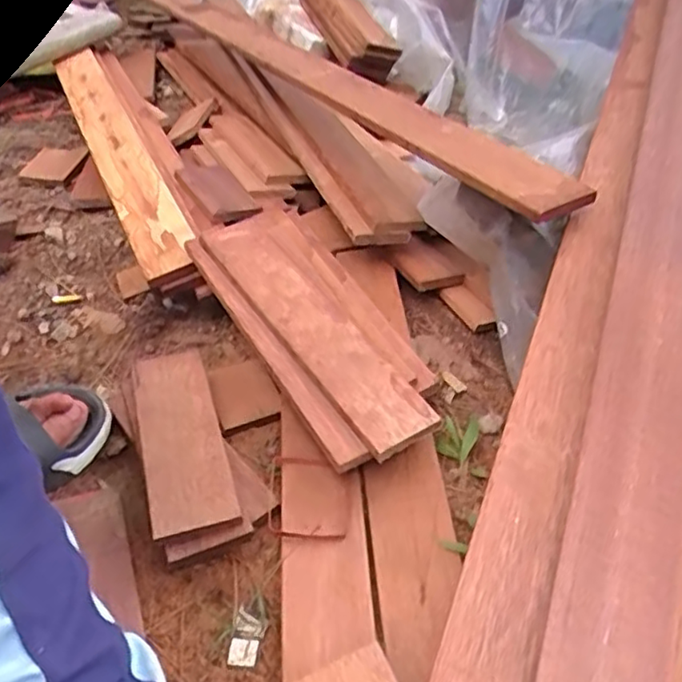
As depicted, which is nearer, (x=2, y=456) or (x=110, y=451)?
(x=2, y=456)

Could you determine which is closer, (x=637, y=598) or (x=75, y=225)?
(x=637, y=598)

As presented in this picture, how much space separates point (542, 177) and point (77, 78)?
0.800 metres

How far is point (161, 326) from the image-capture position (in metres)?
0.684

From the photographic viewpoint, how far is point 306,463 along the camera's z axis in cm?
54.4

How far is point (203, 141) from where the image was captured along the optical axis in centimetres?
90.2

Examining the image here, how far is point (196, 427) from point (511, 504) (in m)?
0.262

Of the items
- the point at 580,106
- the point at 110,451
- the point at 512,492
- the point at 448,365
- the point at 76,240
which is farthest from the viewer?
the point at 580,106

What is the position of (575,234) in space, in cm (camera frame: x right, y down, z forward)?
(20.2, -9.1, 55.1)

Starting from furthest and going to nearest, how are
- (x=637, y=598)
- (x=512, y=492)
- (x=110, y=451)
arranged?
(x=110, y=451) → (x=512, y=492) → (x=637, y=598)

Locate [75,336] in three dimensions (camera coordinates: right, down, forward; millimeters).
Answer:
(-285, -5, 686)

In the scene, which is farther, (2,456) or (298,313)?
(298,313)

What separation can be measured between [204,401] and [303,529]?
0.479 feet

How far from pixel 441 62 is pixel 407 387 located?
0.646m

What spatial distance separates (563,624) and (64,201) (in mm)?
787

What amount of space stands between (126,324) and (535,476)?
46.7cm

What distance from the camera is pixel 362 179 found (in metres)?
0.757

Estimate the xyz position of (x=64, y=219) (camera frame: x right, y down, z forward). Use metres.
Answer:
(-0.364, -0.160, 0.842)

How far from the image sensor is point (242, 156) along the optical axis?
33.81 inches

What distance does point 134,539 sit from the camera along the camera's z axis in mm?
503

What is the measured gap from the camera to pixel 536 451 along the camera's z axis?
0.436m

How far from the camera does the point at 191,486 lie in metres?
0.493

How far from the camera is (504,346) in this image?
639 millimetres
